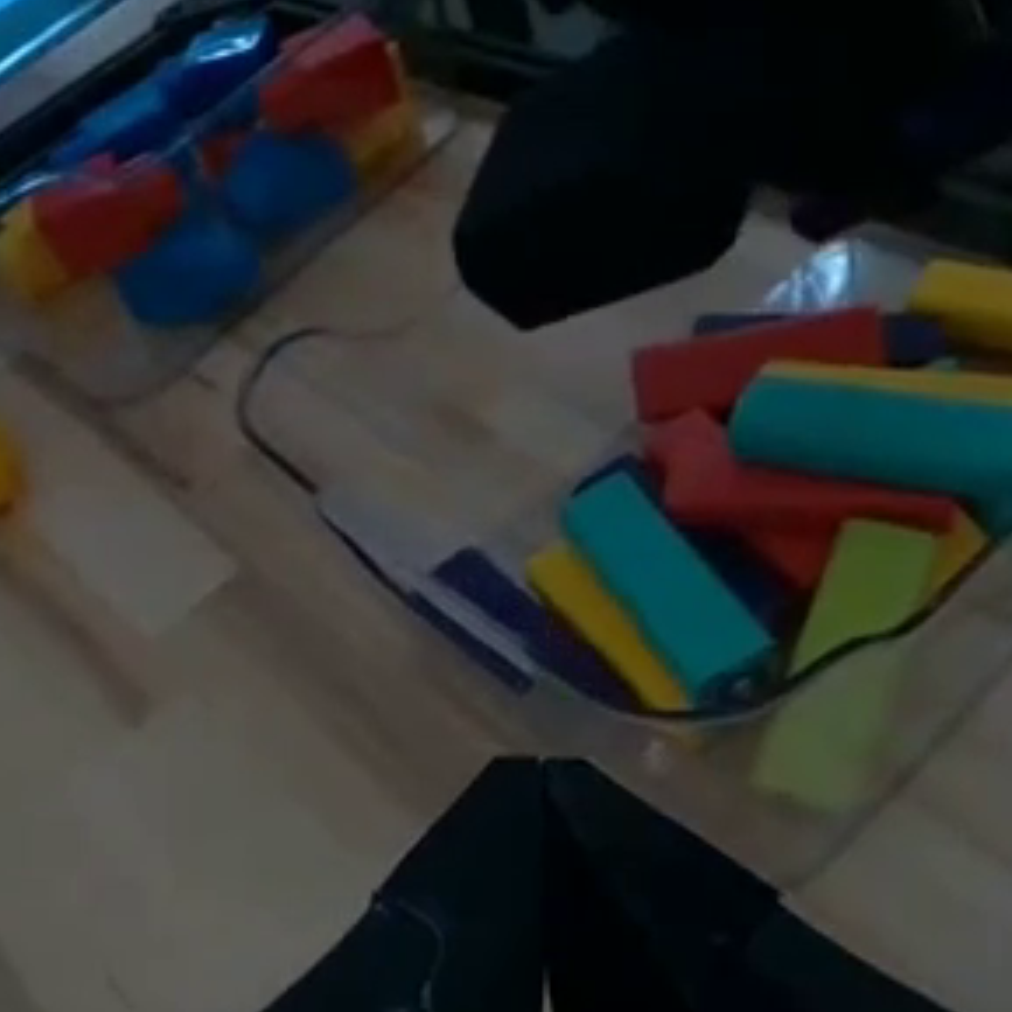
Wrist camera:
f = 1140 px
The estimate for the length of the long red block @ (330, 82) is 0.061 meters.
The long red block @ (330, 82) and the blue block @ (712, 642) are 0.332 meters apart.
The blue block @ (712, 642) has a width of 0.023 meters.
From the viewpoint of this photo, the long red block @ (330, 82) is 0.489 meters away.
